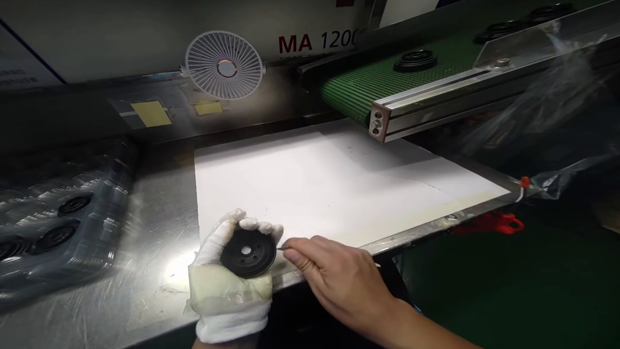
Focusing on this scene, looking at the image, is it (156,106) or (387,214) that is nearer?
(387,214)

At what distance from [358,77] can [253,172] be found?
0.34 meters

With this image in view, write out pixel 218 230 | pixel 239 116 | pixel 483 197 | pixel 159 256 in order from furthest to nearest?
pixel 239 116 → pixel 483 197 → pixel 159 256 → pixel 218 230

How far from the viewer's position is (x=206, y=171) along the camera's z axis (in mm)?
412

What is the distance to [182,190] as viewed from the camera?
363mm

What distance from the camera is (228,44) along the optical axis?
29.5 centimetres

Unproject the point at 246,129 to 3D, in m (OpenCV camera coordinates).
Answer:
(-0.230, -0.215, 0.618)

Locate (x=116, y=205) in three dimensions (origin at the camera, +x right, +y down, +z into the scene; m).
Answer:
(-0.375, 0.083, 0.298)

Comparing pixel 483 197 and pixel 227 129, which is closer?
pixel 483 197

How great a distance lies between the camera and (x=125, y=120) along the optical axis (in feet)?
1.32

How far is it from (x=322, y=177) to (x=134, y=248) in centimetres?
38.1

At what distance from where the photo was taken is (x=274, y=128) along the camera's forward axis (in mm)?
635

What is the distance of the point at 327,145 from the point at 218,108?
0.36 m

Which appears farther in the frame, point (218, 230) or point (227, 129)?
point (227, 129)

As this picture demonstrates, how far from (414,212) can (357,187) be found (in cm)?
10.5

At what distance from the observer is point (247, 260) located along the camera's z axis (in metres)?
0.20

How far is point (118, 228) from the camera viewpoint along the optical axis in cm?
28.2

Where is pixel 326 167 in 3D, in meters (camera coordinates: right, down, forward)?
(0.036, -0.022, 0.439)

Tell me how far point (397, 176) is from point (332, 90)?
0.890 feet

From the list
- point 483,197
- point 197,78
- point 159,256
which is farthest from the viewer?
point 483,197

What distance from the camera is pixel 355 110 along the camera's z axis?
12.88 inches

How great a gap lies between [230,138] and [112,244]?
1.614 feet

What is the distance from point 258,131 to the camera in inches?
24.90
